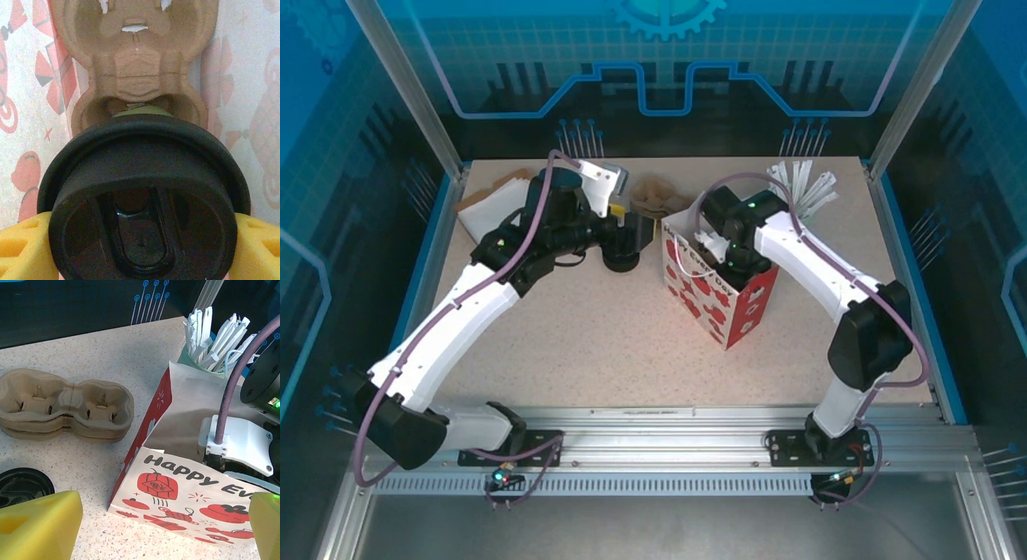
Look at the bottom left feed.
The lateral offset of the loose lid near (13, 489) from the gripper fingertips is 22 centimetres left.
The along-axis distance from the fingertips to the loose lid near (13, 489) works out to 17 centimetres.
